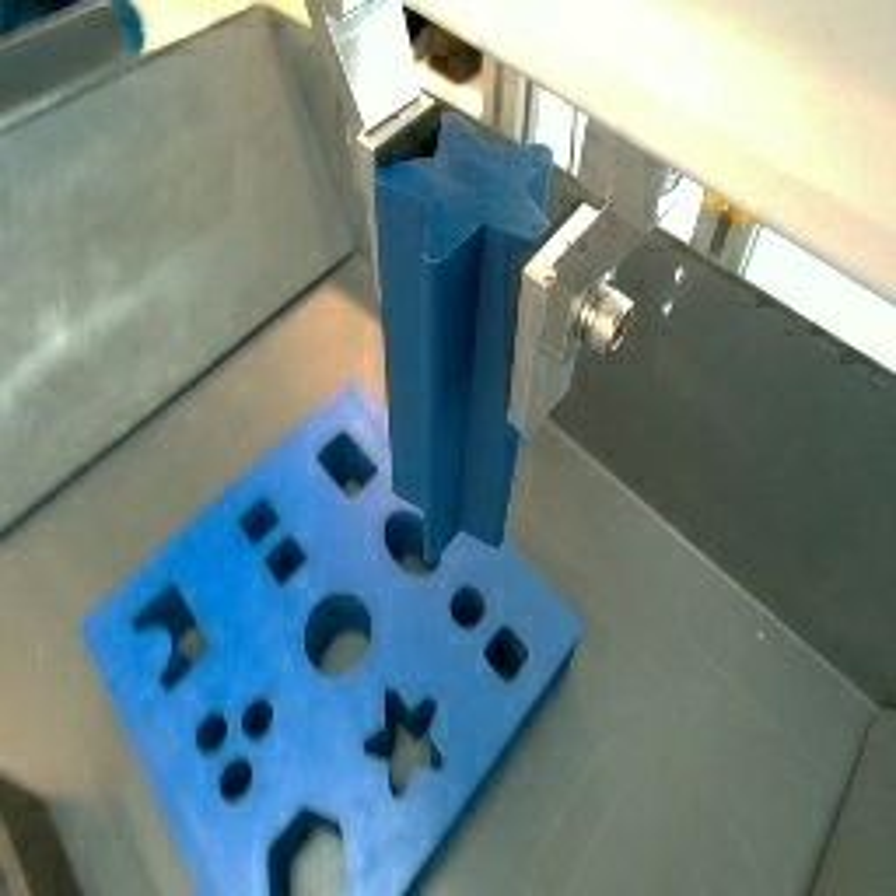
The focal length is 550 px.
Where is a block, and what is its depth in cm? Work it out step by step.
Pixel: (292, 666)
Edges: (179, 532), (453, 826)
Apparent span = √((453 - 179)² + (826 - 532)²) = 402 px
Physical span ≈ 23.5 cm
Depth = focal length · physical span / apparent span = 550 · 23.5 / 402 = 32.2 cm
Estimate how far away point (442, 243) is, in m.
0.11
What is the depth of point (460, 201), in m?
0.12
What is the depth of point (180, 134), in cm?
50.5
